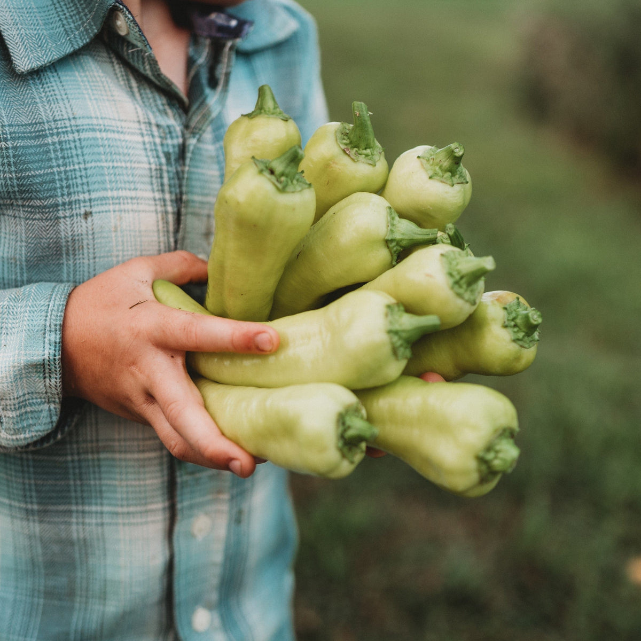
The straight-line distance between the curved pepper at 327,345 and point 329,428 is 45 mm.
The yellowish pepper at 294,425 and point 108,114 sit about 238 mm from each other.
The yellowish pepper at 294,425 sits 454 mm from the camera.
The distance from point 25,402 to point 49,465 is 68 mm.
Point 108,114 is at a depth of 569 mm.
